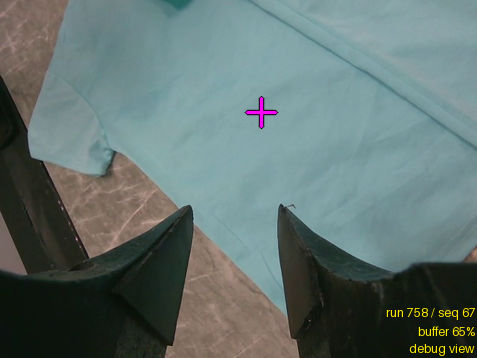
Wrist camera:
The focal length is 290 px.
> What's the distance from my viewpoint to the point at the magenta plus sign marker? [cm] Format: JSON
{"answer_cm": 31.1}
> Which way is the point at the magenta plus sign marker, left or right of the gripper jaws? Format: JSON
{"answer": "right"}
